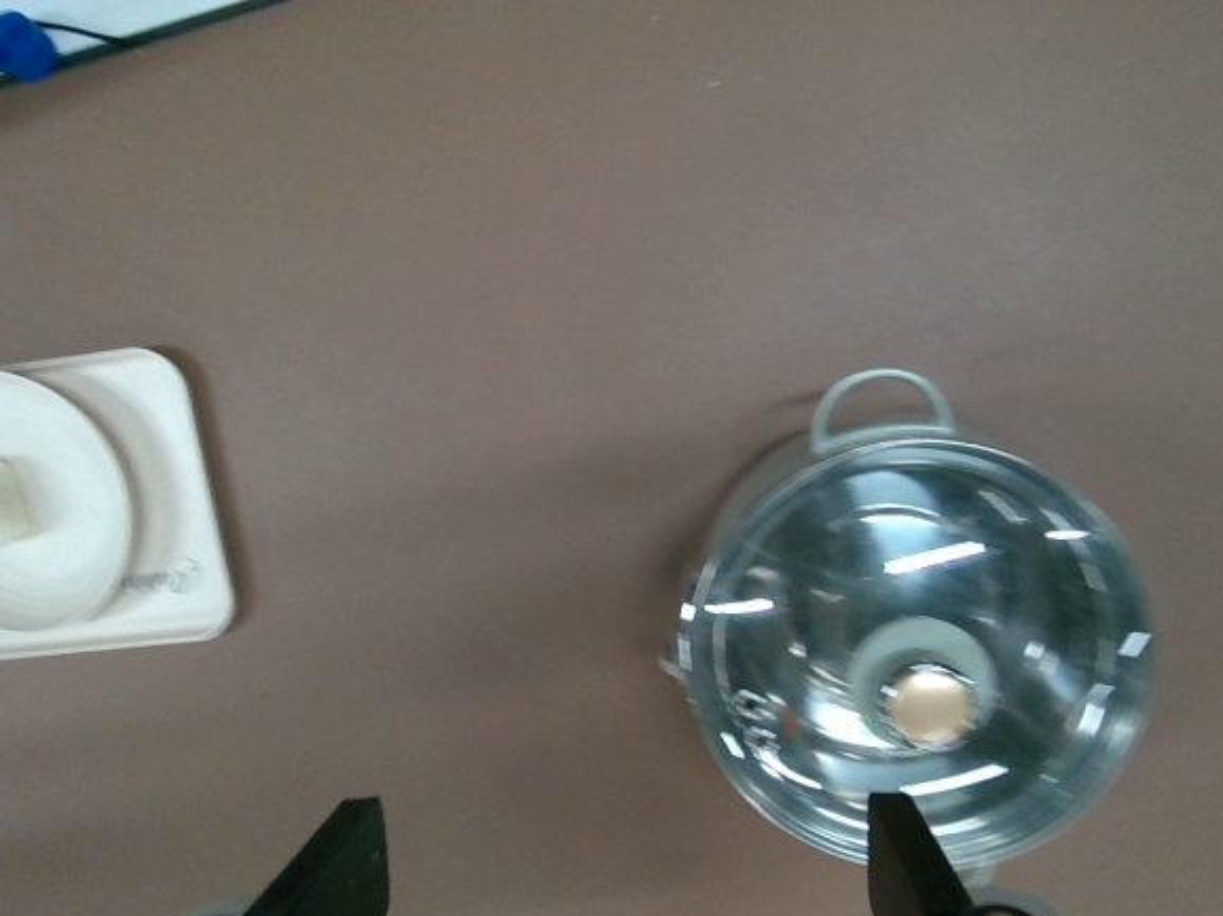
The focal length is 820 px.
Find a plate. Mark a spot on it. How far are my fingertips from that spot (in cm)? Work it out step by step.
Where the fingertips would meet: pixel (628, 809), depth ≈ 16.4 cm
Plate: pixel (64, 570), depth ≈ 63.0 cm
Forward = object depth − fingertip depth = 63.0 − 16.4 = 46.6 cm
Right of the fingertips ≈ -46.9 cm
Down from the fingertips ≈ -1.4 cm
Distance = √(forward² + right² + down²) = √(46.6² + (-46.9)² + (-1.4)²) = 66.1 cm
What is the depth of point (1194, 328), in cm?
50.8
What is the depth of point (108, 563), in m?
0.622
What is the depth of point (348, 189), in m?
0.554
